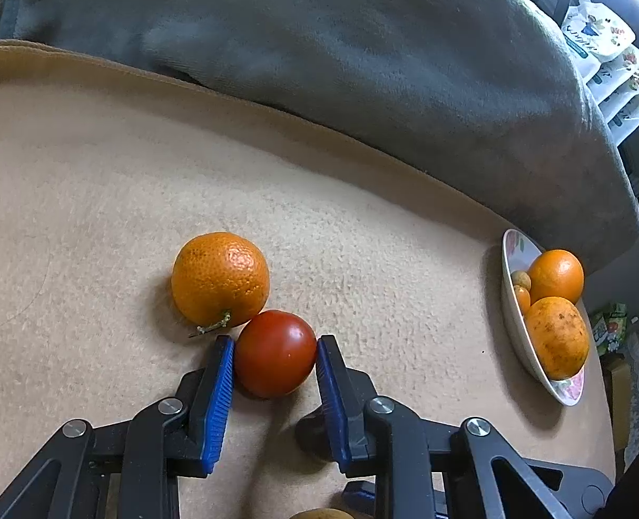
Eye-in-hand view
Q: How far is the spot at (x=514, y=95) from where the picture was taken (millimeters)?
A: I'd say 182 millimeters.
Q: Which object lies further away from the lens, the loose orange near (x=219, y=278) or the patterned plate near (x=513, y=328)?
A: The patterned plate is deeper.
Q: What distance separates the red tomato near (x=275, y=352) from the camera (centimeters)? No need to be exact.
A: 11 centimeters, roughly.
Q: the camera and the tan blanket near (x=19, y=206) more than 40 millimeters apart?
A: yep
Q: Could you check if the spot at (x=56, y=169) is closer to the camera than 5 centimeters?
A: nope
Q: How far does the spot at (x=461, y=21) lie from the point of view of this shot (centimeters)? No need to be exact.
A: Around 15 centimeters.
